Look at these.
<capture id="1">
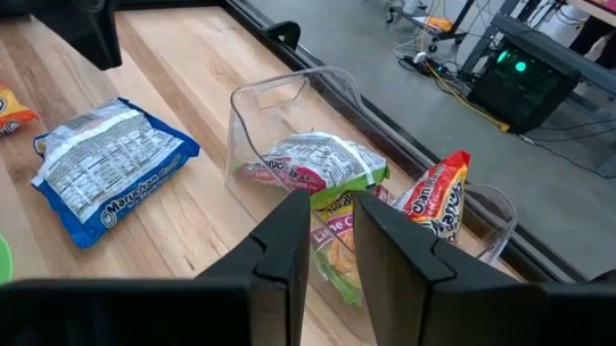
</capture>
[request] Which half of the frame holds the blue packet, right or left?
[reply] left
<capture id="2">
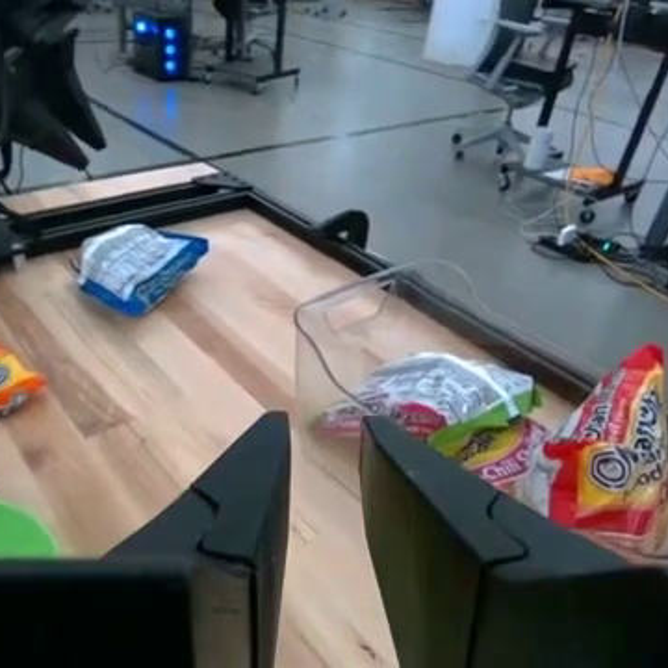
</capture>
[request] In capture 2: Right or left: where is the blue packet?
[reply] left
